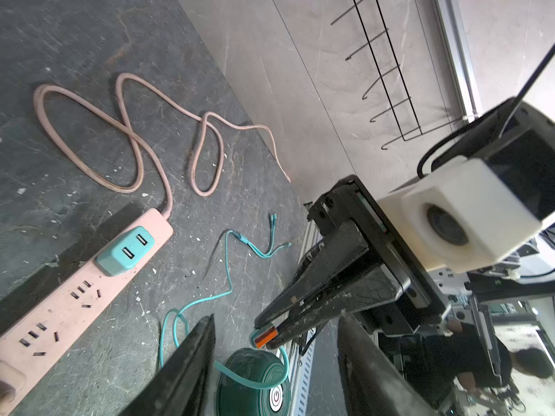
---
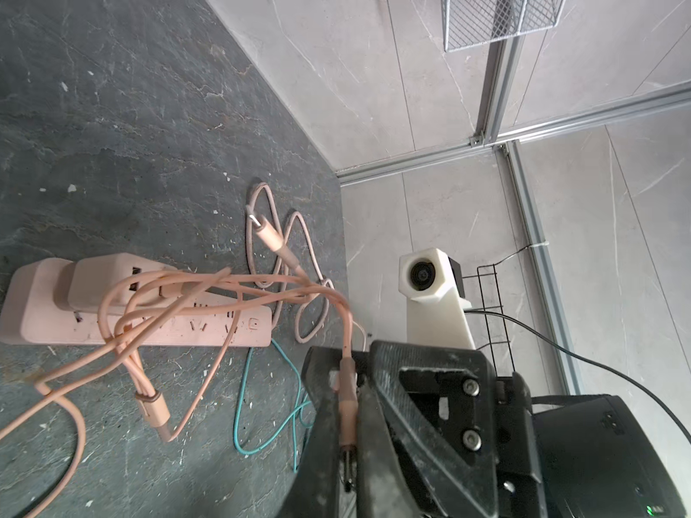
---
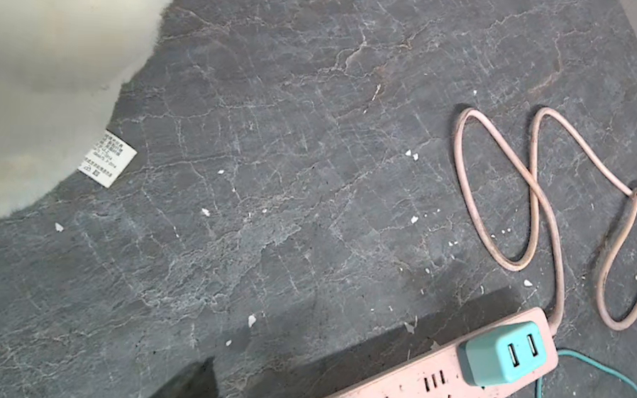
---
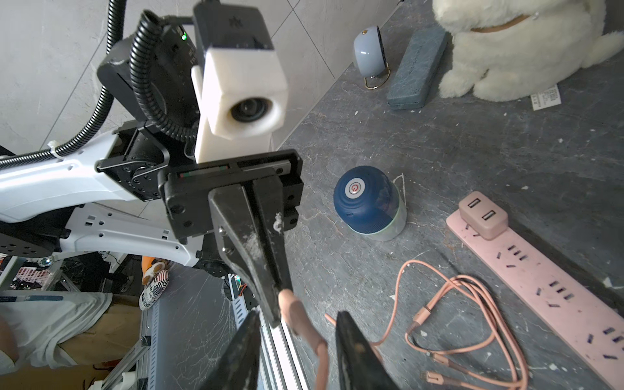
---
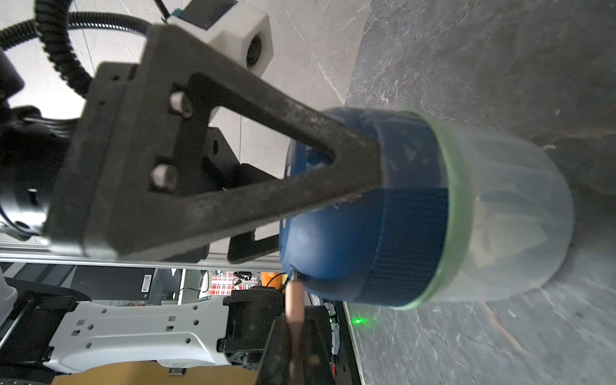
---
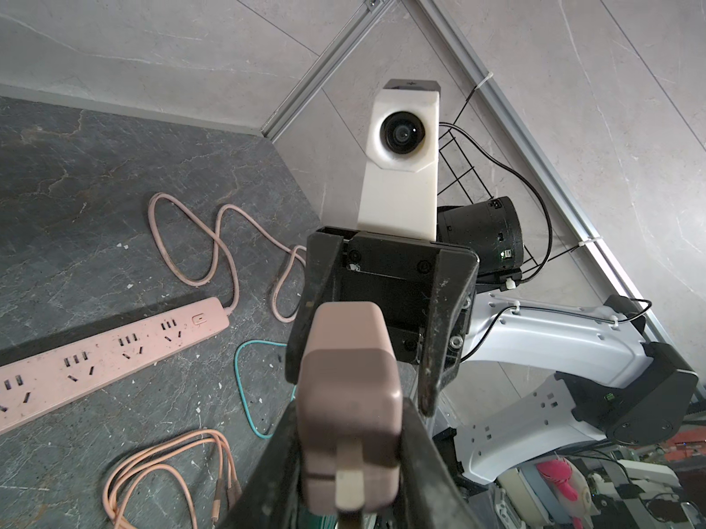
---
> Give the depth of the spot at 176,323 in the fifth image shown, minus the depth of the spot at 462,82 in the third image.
-6.4 inches
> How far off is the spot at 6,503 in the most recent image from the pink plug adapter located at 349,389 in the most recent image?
13.0 inches
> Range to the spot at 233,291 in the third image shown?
12.7 inches
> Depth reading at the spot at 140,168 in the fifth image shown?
2.5 inches
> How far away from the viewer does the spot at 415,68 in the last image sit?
26.0 inches
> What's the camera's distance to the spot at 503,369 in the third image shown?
11.4 inches
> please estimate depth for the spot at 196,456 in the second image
10.6 inches
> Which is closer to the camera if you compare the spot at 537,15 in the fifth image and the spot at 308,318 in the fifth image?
the spot at 308,318 in the fifth image
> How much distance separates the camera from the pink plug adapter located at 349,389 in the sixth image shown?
2.6 inches
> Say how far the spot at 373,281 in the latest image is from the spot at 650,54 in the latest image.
28.0 inches
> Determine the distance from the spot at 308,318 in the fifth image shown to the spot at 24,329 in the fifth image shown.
14.9 inches
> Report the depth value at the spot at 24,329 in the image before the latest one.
10.2 inches
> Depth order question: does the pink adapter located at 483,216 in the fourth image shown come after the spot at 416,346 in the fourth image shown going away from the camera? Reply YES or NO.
NO
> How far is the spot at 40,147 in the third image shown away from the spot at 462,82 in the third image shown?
13.0 inches
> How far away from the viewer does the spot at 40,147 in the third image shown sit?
10.3 inches
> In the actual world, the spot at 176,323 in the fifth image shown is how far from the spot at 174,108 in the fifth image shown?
11.4 inches
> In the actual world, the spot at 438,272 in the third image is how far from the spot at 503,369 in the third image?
3.9 inches
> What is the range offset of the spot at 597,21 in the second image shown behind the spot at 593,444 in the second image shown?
12.1 inches
